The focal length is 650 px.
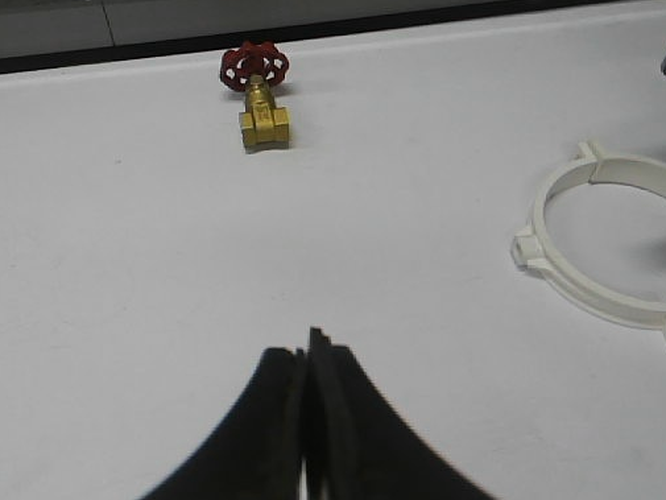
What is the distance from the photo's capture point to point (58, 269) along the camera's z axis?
39.7 centimetres

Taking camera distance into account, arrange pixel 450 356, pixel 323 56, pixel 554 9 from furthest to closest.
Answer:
pixel 554 9
pixel 323 56
pixel 450 356

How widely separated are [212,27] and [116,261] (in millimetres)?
233

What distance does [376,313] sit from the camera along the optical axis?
1.255 feet

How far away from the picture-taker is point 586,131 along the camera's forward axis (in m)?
0.479

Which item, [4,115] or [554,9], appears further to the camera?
[554,9]

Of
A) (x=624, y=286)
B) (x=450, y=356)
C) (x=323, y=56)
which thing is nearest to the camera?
(x=450, y=356)

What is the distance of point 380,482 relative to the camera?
0.246 feet

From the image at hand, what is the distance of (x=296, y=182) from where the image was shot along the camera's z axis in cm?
44.6

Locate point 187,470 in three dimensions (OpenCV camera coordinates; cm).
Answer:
(-1.7, 2.6, 7.7)

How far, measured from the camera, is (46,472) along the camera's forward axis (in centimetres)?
32.2

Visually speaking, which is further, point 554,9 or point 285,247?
point 554,9

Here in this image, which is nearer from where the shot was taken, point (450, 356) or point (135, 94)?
point (450, 356)

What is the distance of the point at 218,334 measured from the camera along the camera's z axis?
372 mm

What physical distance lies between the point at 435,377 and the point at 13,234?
28.0 cm

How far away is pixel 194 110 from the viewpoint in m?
0.488

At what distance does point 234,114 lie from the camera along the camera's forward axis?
0.486 metres

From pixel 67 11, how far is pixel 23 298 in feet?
0.766

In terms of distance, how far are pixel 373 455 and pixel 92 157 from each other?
423mm

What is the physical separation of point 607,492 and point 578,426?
3.3 cm

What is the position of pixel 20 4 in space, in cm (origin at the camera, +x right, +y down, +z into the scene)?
(-23.0, -18.0, 46.8)

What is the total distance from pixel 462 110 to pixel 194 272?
0.782 feet

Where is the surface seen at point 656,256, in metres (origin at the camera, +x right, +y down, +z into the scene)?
(0.199, 0.004, 0.411)
